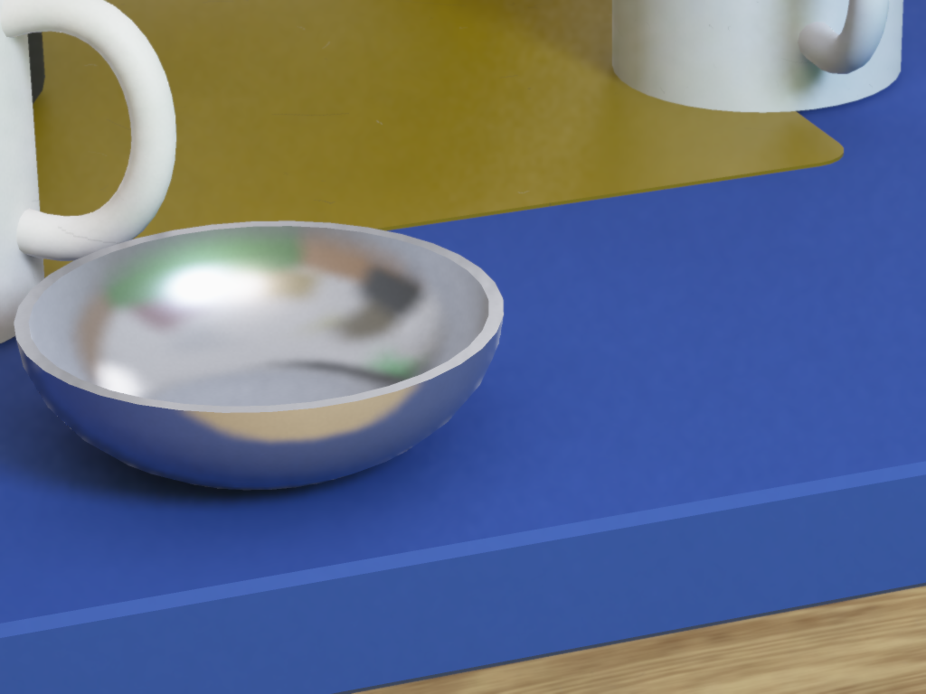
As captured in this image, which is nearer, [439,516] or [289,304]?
[439,516]

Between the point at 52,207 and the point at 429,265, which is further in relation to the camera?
the point at 52,207

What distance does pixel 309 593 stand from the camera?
2.179 feet

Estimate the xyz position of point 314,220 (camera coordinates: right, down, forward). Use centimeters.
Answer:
(-3.6, -3.0, 83.0)

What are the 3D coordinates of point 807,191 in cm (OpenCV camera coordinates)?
(8.5, -3.8, 84.6)

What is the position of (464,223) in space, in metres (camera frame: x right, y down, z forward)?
(0.000, -0.030, 0.830)

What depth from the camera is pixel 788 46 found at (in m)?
0.889

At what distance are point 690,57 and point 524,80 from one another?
0.165 feet

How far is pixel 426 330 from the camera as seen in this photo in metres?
0.734

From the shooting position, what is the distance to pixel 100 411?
671mm

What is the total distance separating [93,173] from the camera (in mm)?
862

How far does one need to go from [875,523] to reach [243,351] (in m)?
0.142

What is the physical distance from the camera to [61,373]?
26.71 inches

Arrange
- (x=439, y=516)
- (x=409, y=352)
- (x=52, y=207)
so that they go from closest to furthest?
1. (x=439, y=516)
2. (x=409, y=352)
3. (x=52, y=207)

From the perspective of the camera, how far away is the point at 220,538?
67.7 cm

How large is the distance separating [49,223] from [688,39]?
0.207m

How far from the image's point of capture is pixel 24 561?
66.9 cm

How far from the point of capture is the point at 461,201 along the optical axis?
0.840 metres

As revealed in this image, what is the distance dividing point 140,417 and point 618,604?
0.104m

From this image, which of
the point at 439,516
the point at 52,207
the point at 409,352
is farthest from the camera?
the point at 52,207

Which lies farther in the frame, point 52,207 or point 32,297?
point 52,207

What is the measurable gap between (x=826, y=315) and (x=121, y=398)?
0.603 ft
